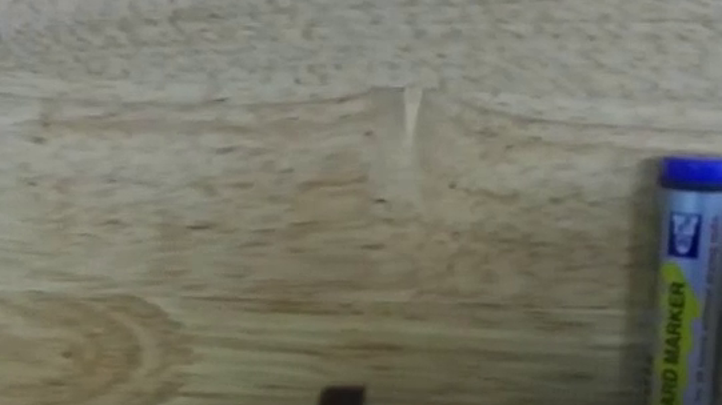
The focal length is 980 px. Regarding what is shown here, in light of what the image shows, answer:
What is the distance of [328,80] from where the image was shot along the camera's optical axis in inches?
9.09

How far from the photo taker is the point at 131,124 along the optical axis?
0.764ft

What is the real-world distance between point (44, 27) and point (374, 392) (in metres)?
0.11

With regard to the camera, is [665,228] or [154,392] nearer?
[665,228]

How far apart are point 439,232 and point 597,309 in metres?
0.04

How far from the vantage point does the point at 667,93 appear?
9.04 inches

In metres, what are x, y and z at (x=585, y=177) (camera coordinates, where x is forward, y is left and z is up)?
(0.233, -0.054, 0.006)

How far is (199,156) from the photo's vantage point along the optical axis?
0.23 meters

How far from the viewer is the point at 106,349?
0.789 feet

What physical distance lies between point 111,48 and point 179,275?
2.10 inches

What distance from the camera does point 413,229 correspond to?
23.5cm

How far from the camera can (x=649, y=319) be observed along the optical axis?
0.777ft

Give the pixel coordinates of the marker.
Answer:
[693,361]

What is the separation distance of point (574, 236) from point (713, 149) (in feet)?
0.13

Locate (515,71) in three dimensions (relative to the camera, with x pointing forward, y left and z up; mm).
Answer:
(230, -36, 30)

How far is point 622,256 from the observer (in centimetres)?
23.5
